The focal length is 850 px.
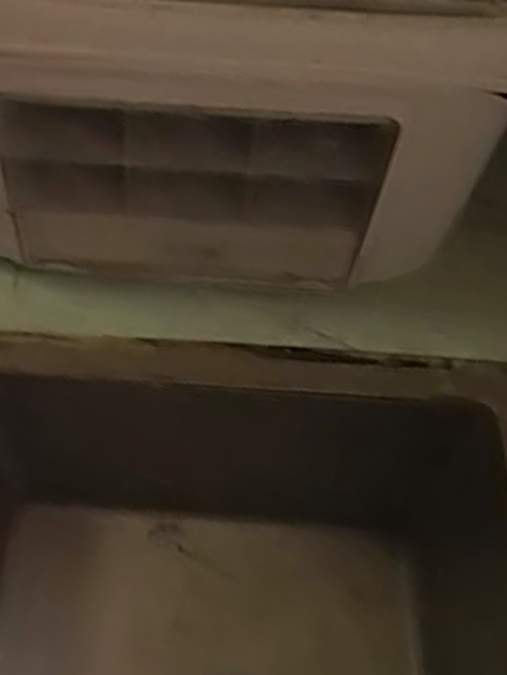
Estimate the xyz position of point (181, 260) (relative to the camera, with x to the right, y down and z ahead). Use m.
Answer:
(-0.050, -0.053, 0.583)

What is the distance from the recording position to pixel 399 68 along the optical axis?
433mm

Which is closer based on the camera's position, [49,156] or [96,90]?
[96,90]

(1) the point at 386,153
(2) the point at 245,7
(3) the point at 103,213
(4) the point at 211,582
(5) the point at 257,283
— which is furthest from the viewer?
(4) the point at 211,582

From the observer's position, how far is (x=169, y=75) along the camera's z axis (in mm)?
432

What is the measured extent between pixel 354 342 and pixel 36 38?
307mm

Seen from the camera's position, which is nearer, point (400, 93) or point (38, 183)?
point (400, 93)

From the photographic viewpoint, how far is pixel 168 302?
2.011 ft

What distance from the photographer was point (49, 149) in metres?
0.494

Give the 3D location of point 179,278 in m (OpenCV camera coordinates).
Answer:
(-0.052, -0.042, 0.598)

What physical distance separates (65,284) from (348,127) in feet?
0.809

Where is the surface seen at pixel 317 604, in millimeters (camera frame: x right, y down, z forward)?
(49, 212, 717)

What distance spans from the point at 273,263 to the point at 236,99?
6.45 inches

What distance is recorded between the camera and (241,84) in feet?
1.430

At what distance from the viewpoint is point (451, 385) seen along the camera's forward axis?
0.598 meters

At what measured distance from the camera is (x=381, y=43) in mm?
429

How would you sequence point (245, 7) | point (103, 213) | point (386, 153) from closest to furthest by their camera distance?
point (245, 7) < point (386, 153) < point (103, 213)

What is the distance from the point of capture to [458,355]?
61.2cm

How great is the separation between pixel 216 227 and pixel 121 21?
0.170 metres

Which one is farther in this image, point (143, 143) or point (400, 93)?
point (143, 143)

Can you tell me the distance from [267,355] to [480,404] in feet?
0.470

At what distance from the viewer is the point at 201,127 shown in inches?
18.98

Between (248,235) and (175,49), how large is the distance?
16.6 cm
